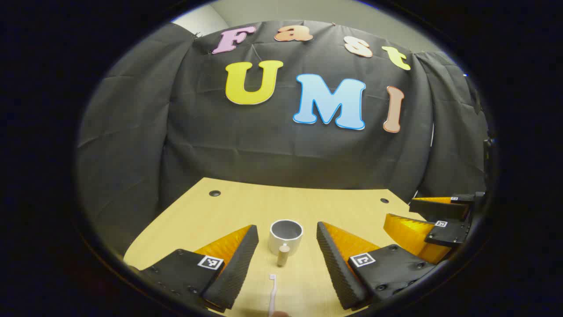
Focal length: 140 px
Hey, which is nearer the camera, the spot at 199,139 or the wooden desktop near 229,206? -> The wooden desktop near 229,206.
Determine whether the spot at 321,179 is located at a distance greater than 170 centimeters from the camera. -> No.
